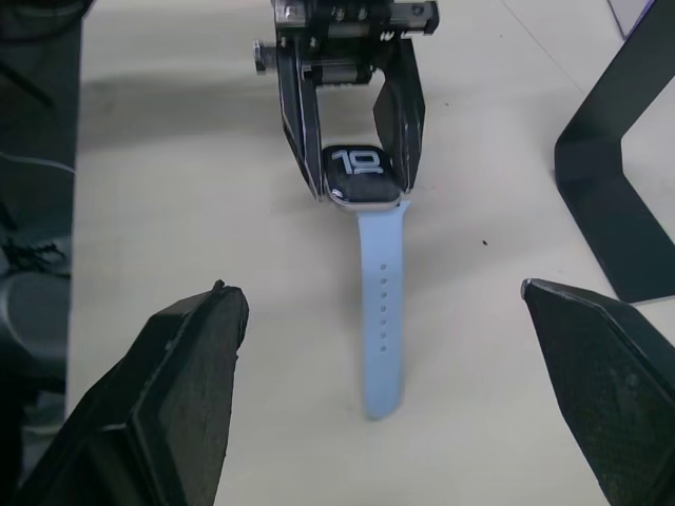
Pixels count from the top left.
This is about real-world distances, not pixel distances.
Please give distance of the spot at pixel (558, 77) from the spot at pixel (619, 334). The distance is about 0.351 metres.
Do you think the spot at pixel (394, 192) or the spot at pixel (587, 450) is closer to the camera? Looks like the spot at pixel (587, 450).
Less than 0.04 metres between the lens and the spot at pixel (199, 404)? no
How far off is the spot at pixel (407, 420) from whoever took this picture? 0.200 metres from the camera.
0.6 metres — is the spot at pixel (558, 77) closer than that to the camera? yes
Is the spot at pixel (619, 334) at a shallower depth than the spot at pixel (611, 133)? yes
